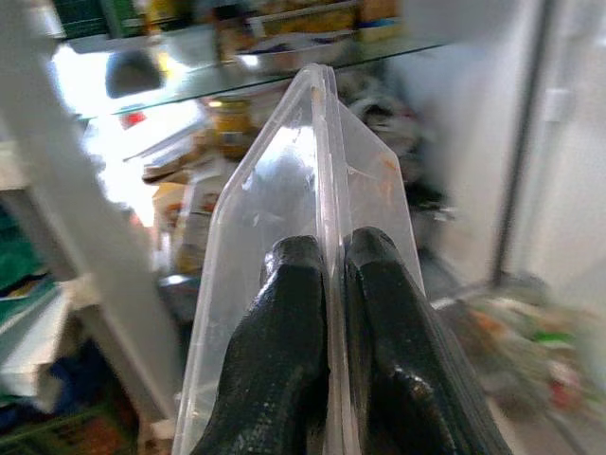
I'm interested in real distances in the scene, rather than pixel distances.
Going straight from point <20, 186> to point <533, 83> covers 21.9 in.
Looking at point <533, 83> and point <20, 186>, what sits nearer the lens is point <20, 186>.
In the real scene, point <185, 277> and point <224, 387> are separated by 22.4 in, point to point.
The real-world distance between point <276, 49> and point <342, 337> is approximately 19.1 in.
